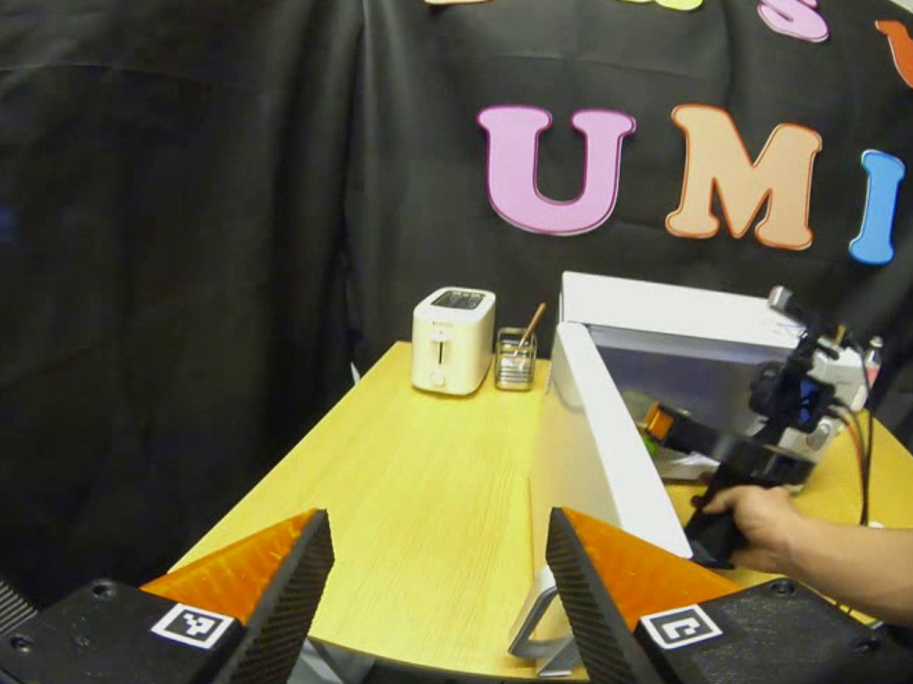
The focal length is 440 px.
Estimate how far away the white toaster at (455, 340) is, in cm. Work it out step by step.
True size ≈ 12.8 cm
Edges: (412, 339), (491, 342)
Size in pixels = √((491 − 412)² + (342 − 339)²) = 79 px
Depth = focal length × true size / size in pixels = 440 × 12.8 / 79 = 71.3 cm
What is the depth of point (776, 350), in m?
0.39
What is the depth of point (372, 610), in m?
0.32
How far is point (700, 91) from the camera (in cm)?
65.5
